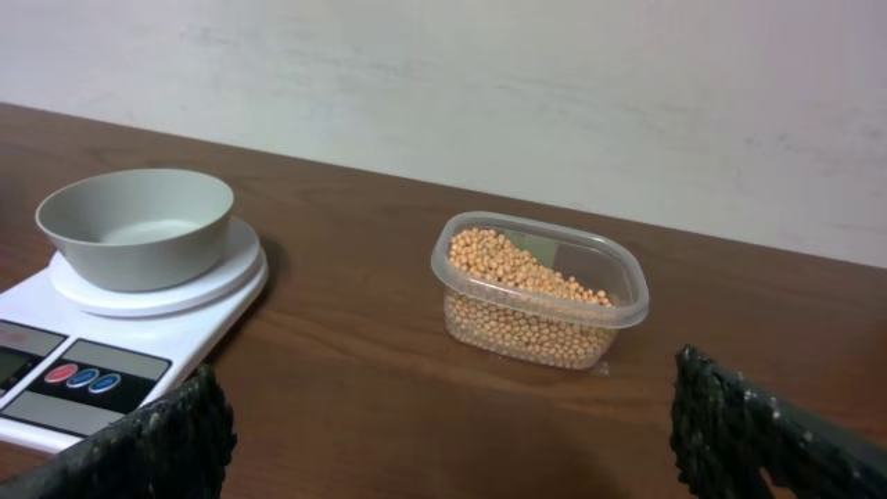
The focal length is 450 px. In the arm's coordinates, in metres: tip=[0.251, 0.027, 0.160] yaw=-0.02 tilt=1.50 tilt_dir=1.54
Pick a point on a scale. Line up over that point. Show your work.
Scale: pixel (103, 347)
Going straight down, the gripper lands: below the picture
Error right in the picture ≈ -0.197 m
Error up in the picture ≈ 0.149 m
Picture right, in the arm's axes = (cos(yaw), sin(yaw)) = (cos(-0.02), sin(-0.02)) = (1.000, -0.020)
Picture up, in the arm's axes = (-sin(yaw), cos(yaw)) = (0.020, 1.000)
Move = error right × picture right + error up × picture up = -0.197 × (1.000, -0.020) + 0.149 × (0.020, 1.000) = (-0.194, 0.153) m
Target = tip + move = (0.251, 0.027) + (-0.194, 0.153) = (0.057, 0.180) m
Distance to move = √((-0.194)² + 0.153²) = 0.247 m
Lined up before the move (within 0.02 m)? 0.247 ≥ 0.02, so no
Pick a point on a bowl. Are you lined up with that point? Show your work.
Bowl: pixel (133, 222)
Going straight down, the gripper lands: below the picture
Error right in the picture ≈ -0.237 m
Error up in the picture ≈ 0.257 m
Picture right, in the arm's axes = (cos(yaw), sin(yaw)) = (cos(-0.02), sin(-0.02)) = (1.000, -0.020)
Picture up, in the arm's axes = (-sin(yaw), cos(yaw)) = (0.020, 1.000)
Move = error right × picture right + error up × picture up = -0.237 × (1.000, -0.020) + 0.257 × (0.020, 1.000) = (-0.232, 0.262) m
Target = tip + move = (0.251, 0.027) + (-0.232, 0.262) = (0.019, 0.289) m
Distance to move = √((-0.232)² + 0.262²) = 0.350 m
Lined up (within 0.02 m)? 0.350 ≥ 0.02, so no
